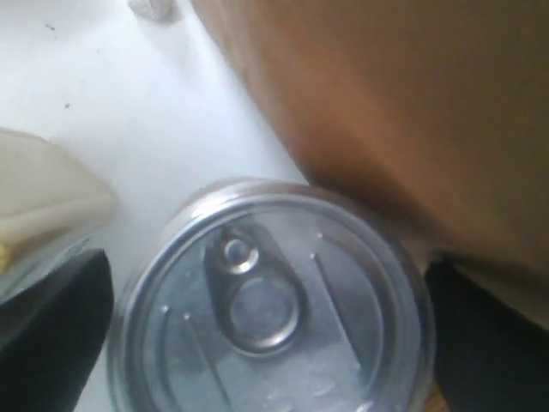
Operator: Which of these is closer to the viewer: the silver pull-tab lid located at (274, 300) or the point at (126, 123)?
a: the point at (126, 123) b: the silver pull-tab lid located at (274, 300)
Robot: b
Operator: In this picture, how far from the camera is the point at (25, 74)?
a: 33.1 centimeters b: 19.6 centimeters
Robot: b
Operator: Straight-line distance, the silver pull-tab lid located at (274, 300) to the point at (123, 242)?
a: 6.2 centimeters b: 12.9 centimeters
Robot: b
